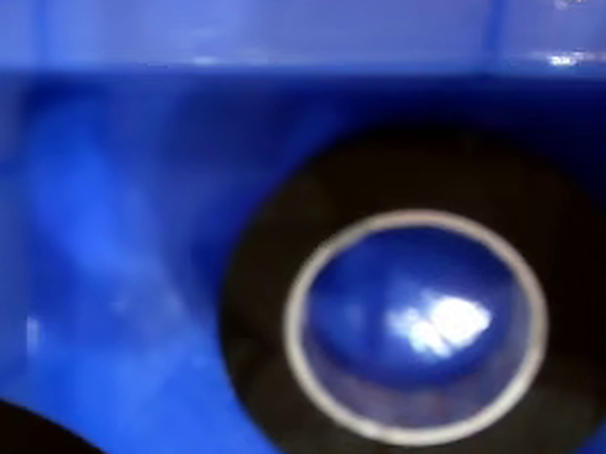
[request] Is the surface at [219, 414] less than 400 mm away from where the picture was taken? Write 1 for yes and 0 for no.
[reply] 1
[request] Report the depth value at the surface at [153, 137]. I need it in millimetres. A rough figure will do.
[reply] ~162 mm
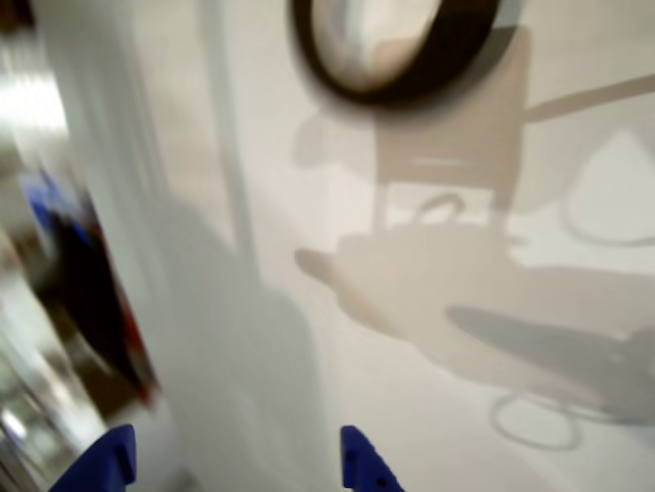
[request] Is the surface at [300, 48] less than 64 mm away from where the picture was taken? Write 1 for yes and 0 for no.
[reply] 0
